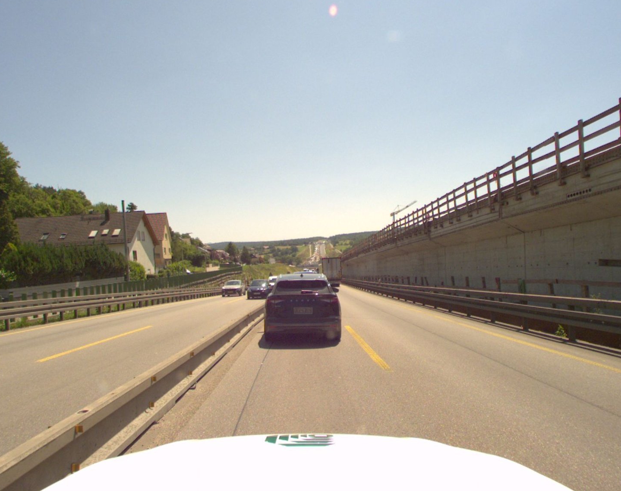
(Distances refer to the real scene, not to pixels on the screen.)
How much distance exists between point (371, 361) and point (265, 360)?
1.90m

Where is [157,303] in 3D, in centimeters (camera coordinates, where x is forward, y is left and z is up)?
(2690, 1008, -380)

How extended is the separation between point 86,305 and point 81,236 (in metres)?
41.8

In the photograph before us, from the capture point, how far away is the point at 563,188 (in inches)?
560

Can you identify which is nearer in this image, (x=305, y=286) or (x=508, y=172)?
(x=305, y=286)

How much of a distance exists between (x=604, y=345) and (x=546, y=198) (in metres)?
7.40

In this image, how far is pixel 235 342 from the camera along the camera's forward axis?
9264 millimetres

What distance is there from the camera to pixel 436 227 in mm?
26814

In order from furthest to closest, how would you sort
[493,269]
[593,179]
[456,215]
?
[456,215], [493,269], [593,179]

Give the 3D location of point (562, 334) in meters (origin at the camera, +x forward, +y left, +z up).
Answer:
(10.63, -6.29, -2.22)

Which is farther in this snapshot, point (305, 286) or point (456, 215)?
point (456, 215)

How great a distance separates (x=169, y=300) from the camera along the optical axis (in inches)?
1137

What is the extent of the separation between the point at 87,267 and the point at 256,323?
1117 inches

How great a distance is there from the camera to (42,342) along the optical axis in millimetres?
10148

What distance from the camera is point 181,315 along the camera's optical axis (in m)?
18.2

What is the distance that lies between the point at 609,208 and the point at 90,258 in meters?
36.2

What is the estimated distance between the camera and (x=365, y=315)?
15974mm

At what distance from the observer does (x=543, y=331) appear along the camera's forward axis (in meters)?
11.7

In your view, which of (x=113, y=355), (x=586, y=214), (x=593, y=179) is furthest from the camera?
(x=586, y=214)

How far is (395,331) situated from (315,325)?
11.0 ft

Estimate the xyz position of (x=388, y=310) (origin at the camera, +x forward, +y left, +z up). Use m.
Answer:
(18.26, -3.38, -2.83)

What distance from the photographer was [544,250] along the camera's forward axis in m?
17.1

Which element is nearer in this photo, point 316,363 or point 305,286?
point 316,363
